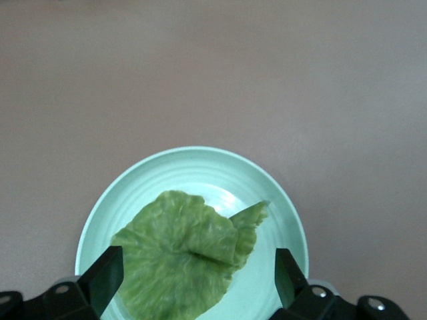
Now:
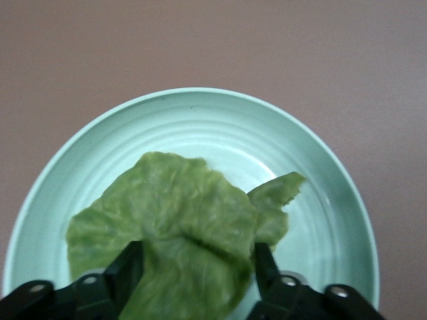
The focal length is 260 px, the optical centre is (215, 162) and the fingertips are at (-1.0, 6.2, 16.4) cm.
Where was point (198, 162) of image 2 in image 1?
[198, 199]
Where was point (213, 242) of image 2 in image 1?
[209, 255]
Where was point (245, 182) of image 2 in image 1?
[227, 210]
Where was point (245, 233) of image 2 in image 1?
[230, 247]
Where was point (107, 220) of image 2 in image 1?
[136, 237]
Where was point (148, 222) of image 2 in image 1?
[165, 241]
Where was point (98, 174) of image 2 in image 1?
[125, 205]
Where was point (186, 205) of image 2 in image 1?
[190, 230]
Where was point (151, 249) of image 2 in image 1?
[166, 259]
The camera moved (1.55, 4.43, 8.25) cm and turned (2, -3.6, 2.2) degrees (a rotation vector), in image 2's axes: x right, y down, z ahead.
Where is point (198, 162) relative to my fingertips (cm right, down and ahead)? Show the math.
In image 1: (198, 199)
Lens distortion: small
With the camera's turn undone = (198, 199) rotated by (-2, 3.6, -2.2) degrees = (216, 209)
Disparity in y = 209 - 162 = 47 px
Pixels from centre = 209 - 162 = 47 px
Depth = (focal length × move down - pixels from centre × move ahead) / disparity = (260 × 4.43 - 47 × 8.25) / 47 = (1151.8 - 387.75) / 47 = 764.05 / 47 = 16.3 cm
Right of the camera = (x - centre x) × depth / focal length = (198 - 215) × 16.3 / 260 = -1.1 cm
Down from the camera = (y - centre y) × depth / focal length = (162 - 162) × 16.3 / 260 = 0.0 cm
From the fingertips = (right, down, depth) - fingertips = (-1.1, 0.0, 16.3) - (-1.0, 6.2, 16.4) = (-0.1, -6.2, -0.1) cm
Would the fingertips close on that exact spot? no
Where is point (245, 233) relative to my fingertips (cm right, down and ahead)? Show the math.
In image 1: (230, 247)
Lens distortion: small
With the camera's turn undone = (230, 247) rotated by (-2, 3.6, -2.2) degrees = (250, 257)
Disparity in y = 257 - 233 = 24 px
Pixels from centre = 257 - 162 = 95 px
Depth = (focal length × move down - pixels from centre × move ahead) / disparity = (260 × 4.43 - 95 × 8.25) / 24 = (1151.8 - 783.75) / 24 = 368.05 / 24 = 15.3 cm
Right of the camera = (x - centre x) × depth / focal length = (245 - 215) × 15.3 / 260 = 1.8 cm
Down from the camera = (y - centre y) × depth / focal length = (233 - 162) × 15.3 / 260 = 4.2 cm
From the fingertips = (right, down, depth) - fingertips = (1.8, 4.2, 15.3) - (-1.0, 6.2, 16.4) = (2.8, -2.0, -1.1) cm
Would the fingertips close on that exact spot? no
